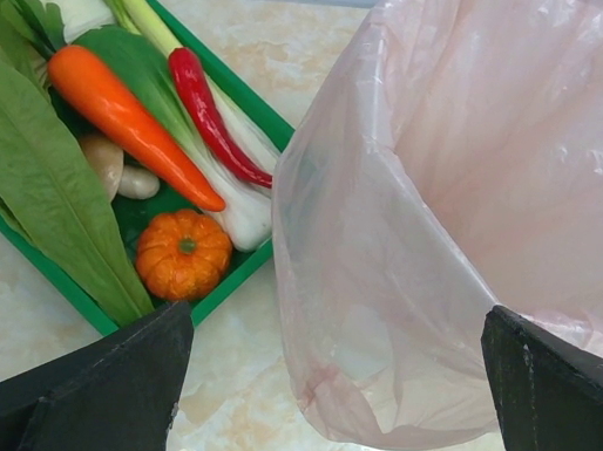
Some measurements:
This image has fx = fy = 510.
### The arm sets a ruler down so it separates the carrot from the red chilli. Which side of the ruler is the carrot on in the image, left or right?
Left

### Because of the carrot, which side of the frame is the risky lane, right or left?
Left

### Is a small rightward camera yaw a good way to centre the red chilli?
No

